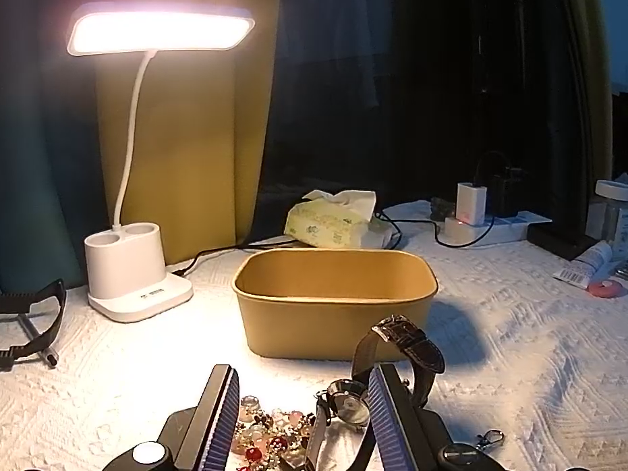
The white desk lamp is the target; the vertical direction the black-strap watch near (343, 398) needs to travel in the image is up.
Toward the tan box near (309, 303), the black-strap watch must move in the image in this vertical direction: up.
Distance to the camera of the white desk lamp, compared with the black-strap watch: farther.
If the white desk lamp were picked up and set down at the black-strap watch, it would have traveled across the image to the right.
If the white desk lamp were picked up and set down at the tan box near (309, 303), it would have traveled across the image to the right.
